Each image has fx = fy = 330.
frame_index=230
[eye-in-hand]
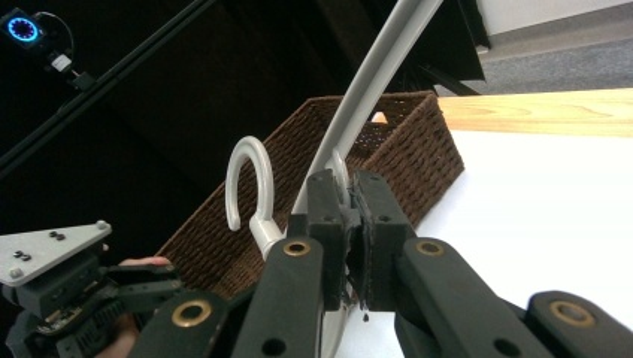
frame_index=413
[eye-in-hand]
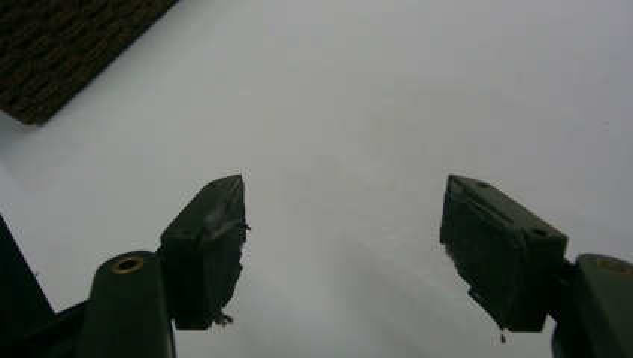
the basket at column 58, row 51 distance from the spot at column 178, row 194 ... 0.18 m
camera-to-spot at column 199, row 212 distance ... 0.08 m
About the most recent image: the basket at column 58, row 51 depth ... 0.28 m
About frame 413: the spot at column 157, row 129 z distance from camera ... 0.25 m
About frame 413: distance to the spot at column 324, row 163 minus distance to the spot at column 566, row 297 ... 0.13 m
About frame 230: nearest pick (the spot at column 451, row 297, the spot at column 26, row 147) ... the spot at column 451, row 297
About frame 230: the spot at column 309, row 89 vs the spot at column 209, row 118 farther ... the spot at column 309, row 89
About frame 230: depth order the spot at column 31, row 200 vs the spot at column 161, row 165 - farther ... the spot at column 161, row 165
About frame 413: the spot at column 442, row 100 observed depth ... 0.20 m
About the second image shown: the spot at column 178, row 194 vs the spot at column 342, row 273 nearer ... the spot at column 342, row 273
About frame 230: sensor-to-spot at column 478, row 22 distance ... 1.83 m
